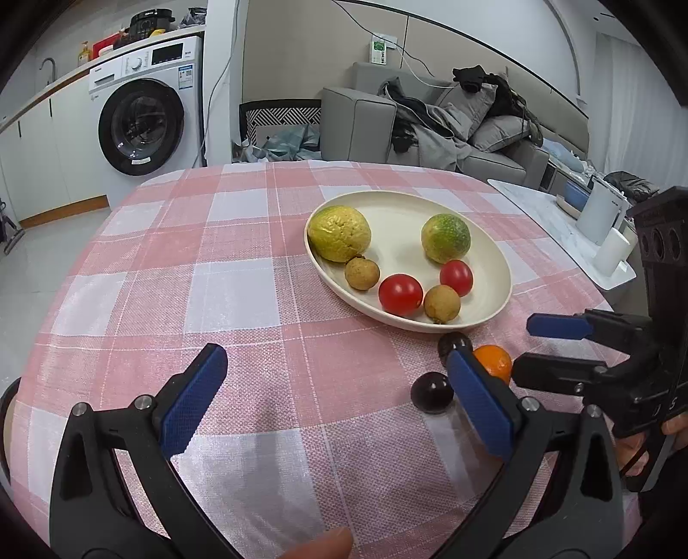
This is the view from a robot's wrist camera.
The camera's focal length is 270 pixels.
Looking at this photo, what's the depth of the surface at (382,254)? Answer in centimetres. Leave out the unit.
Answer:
24.5
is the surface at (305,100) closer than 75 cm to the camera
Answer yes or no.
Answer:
No.
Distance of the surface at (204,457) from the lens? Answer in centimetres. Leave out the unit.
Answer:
10.2
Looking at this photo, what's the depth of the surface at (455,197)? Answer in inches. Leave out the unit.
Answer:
15.4
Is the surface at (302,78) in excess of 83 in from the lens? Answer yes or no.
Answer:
No.
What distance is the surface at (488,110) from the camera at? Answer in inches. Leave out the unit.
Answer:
45.6
